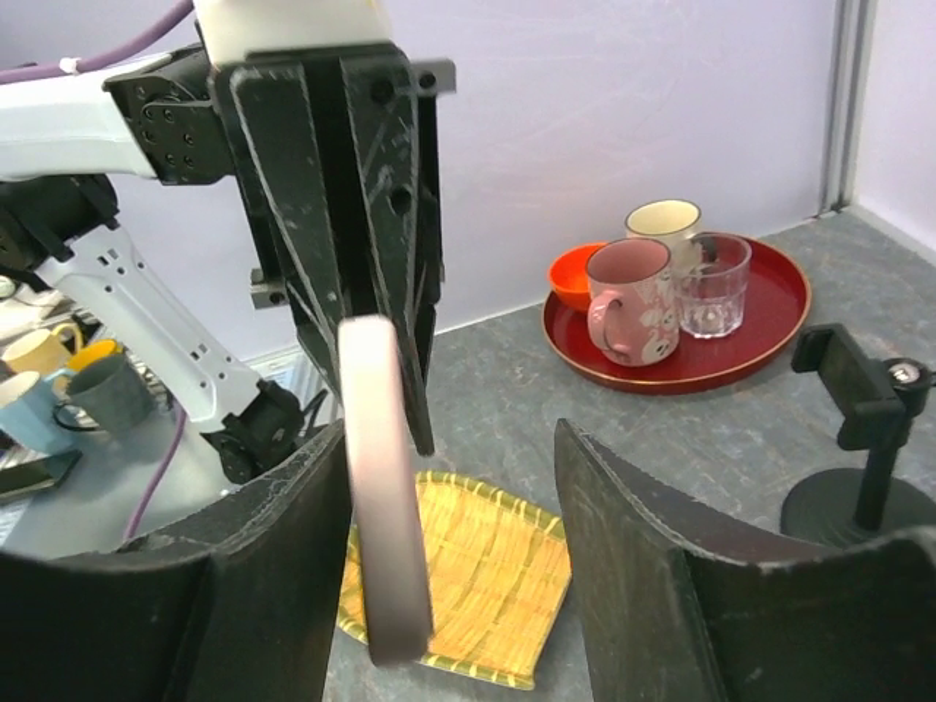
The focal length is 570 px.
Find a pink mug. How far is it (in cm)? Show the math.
Location: (632, 310)
Edge pixels: (625, 240), (637, 365)
Apparent size = sqrt((637 - 625)**2 + (365 - 240)**2) = 126 px
True size ~ 13.5 cm
Distance from the camera = focal length * true size / apparent size = 570 * 13.5 / 126 = 61.1 cm
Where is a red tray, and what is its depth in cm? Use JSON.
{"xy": [704, 364], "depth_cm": 60.8}
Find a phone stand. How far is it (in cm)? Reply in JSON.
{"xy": [843, 505], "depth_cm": 43.5}
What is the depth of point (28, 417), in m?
0.784
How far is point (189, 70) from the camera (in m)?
0.281
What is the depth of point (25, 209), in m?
0.397
